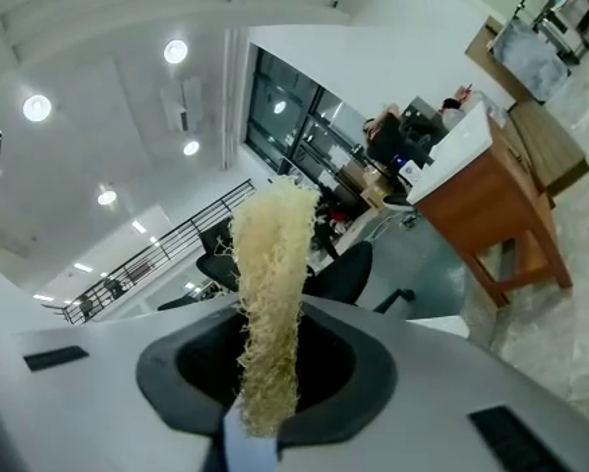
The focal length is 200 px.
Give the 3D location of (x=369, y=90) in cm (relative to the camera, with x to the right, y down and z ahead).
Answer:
(116.1, -207.8, 244.1)

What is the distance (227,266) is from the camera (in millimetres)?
1118

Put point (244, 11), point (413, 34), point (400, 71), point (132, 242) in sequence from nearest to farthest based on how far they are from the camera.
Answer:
point (244, 11), point (413, 34), point (400, 71), point (132, 242)

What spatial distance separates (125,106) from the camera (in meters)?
2.811

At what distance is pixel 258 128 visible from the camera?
16.409ft

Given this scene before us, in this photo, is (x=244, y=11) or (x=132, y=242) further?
(x=132, y=242)

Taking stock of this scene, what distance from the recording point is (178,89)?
326.3 centimetres

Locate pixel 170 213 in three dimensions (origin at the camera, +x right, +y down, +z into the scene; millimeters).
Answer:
(-3852, -592, 5635)

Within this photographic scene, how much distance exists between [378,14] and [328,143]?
252.8 cm

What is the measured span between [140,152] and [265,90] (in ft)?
11.517

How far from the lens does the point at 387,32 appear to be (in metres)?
1.706

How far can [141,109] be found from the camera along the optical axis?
10.225 feet

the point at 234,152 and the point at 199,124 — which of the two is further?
the point at 234,152

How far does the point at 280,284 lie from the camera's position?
0.087 m

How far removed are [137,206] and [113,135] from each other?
246.6 centimetres

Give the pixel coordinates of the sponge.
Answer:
(275, 269)

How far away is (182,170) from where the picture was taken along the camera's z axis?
17.390ft

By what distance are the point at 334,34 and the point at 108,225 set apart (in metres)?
7.163
